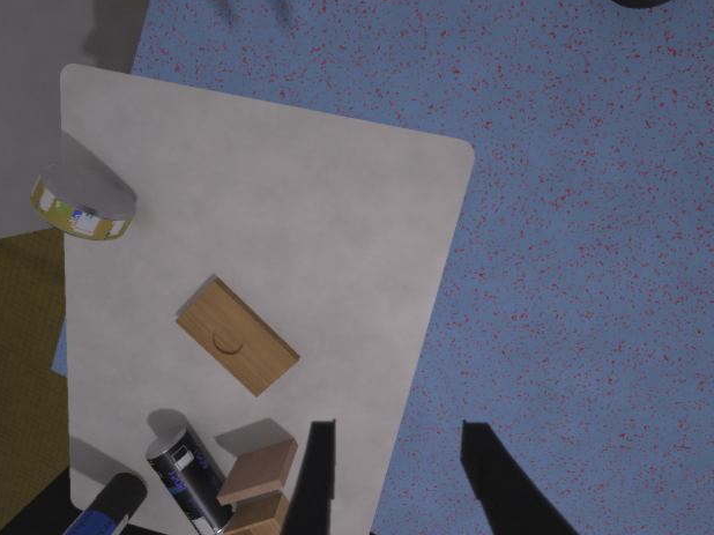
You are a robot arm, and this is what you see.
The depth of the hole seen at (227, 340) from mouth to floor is 0.5 cm.
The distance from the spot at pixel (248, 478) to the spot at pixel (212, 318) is 19.0 cm.
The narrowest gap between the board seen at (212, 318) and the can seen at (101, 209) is 10.0 cm.
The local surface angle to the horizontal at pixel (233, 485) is 89 degrees.
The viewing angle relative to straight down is 17 degrees.
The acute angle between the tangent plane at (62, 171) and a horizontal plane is 90 degrees.
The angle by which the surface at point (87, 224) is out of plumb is 47 degrees.
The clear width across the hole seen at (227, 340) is 3.7 cm.
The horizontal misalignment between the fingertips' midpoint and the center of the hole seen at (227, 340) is 23.0 cm.
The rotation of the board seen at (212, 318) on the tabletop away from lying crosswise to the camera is 46 degrees.
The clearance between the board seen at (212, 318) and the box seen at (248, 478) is 7.2 cm.
